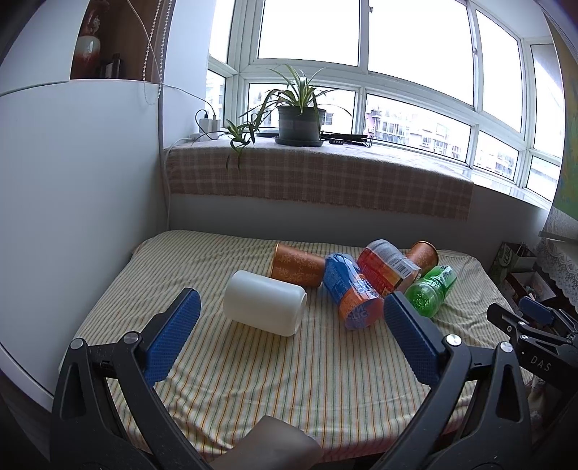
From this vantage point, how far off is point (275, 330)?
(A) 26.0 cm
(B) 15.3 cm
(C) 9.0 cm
(A)
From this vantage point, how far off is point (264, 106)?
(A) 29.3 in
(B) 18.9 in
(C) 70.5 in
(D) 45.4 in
(B)
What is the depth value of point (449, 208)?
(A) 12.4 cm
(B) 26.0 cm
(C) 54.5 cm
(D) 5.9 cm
(C)
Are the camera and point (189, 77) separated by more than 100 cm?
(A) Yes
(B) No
(B)
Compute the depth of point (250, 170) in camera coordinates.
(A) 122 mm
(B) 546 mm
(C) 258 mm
(B)
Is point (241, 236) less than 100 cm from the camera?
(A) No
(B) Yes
(B)
